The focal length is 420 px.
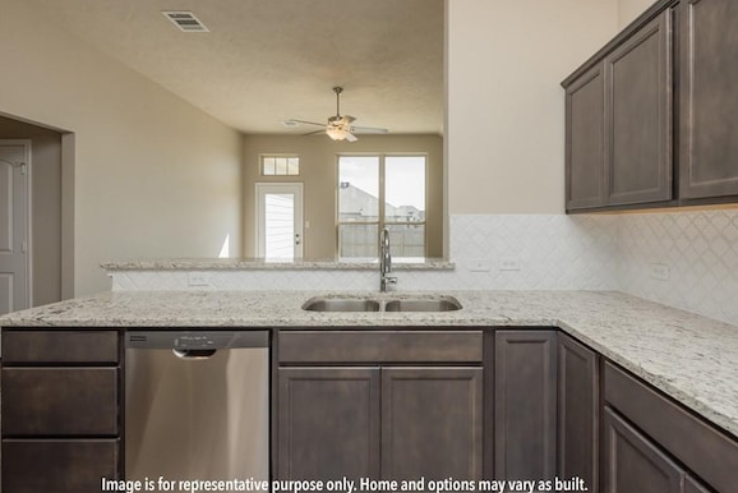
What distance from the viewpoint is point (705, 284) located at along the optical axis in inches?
73.5

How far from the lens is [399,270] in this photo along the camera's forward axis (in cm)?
249

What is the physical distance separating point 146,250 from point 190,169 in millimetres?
1580

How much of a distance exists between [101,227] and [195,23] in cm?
208

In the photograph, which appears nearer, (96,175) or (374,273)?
(374,273)

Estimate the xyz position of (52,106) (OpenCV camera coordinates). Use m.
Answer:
(-2.62, -1.16, 3.43)

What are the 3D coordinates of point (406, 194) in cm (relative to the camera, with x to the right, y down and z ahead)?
(70, -97, 797)

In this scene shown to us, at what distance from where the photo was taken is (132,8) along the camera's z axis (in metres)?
3.21

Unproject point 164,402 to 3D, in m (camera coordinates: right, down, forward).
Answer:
(-0.86, 0.66, 1.76)

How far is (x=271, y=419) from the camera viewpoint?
179 cm

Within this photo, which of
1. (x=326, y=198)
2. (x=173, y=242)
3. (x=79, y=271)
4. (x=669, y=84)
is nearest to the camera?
(x=669, y=84)

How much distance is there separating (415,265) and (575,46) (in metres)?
1.60

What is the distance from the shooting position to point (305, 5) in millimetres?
3217

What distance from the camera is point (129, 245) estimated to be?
4.41 meters

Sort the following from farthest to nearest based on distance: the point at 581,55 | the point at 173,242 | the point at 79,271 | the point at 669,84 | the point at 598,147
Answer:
the point at 173,242 → the point at 79,271 → the point at 581,55 → the point at 598,147 → the point at 669,84

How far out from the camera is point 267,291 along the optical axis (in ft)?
8.05

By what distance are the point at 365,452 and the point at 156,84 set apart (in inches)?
191

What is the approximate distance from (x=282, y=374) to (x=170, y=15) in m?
3.08

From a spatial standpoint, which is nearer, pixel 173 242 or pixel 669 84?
pixel 669 84

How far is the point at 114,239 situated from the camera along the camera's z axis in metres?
4.17

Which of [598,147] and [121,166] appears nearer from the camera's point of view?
[598,147]

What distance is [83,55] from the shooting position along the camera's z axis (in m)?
3.75

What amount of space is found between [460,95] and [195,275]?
6.25ft
